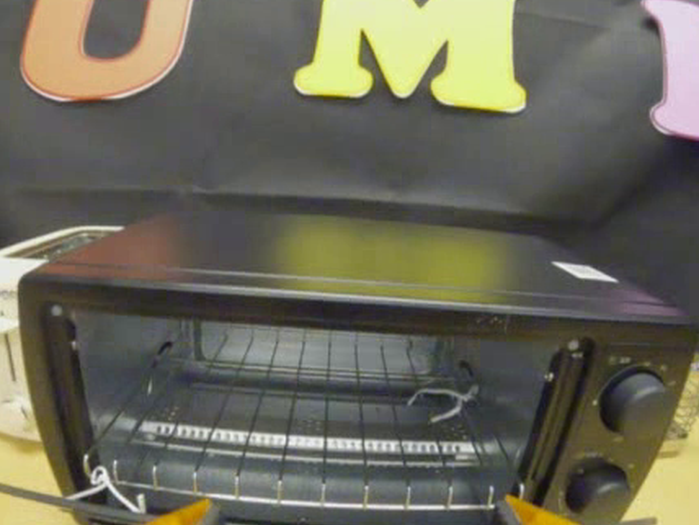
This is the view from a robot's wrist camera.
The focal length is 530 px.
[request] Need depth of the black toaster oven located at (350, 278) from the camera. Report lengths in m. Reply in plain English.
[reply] That's 0.249 m.
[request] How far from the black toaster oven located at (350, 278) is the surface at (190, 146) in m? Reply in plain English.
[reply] About 0.561 m.
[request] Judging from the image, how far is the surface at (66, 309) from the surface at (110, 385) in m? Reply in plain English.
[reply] I get 0.086 m.
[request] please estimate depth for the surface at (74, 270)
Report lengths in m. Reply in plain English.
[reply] 0.231 m.
